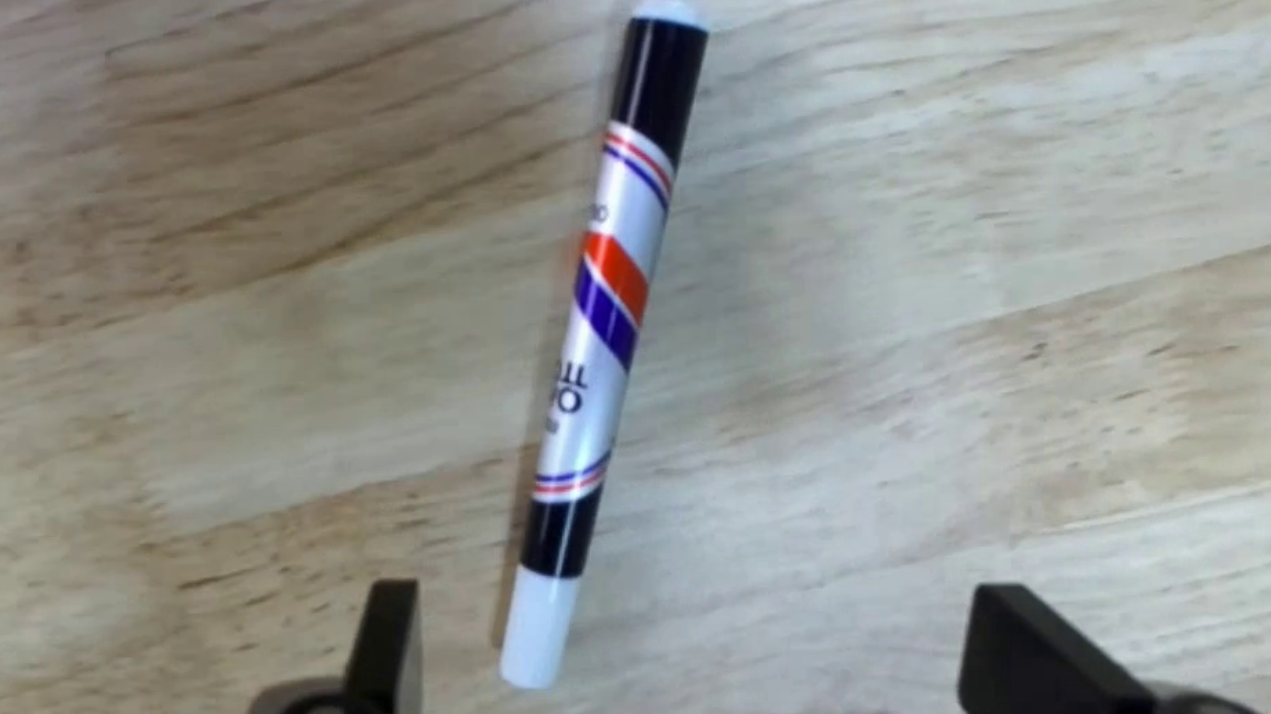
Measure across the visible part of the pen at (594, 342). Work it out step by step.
Real span: about 1.4 cm
Edges: (566, 336), (632, 351)
Apparent span = sqrt((632 - 566)^2 + (351 - 336)^2) = 68 px
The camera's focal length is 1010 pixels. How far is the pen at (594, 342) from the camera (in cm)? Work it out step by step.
Distance = focal length * real span / apparent span = 1010 * 1.4 / 68 = 20.8 cm
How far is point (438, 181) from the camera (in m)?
0.212
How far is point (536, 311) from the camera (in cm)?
22.0
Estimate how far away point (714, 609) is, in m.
0.240
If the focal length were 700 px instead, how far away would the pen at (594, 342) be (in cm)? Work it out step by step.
Distance = focal length * real span / apparent span = 700 * 1.4 / 68 = 14.4 cm
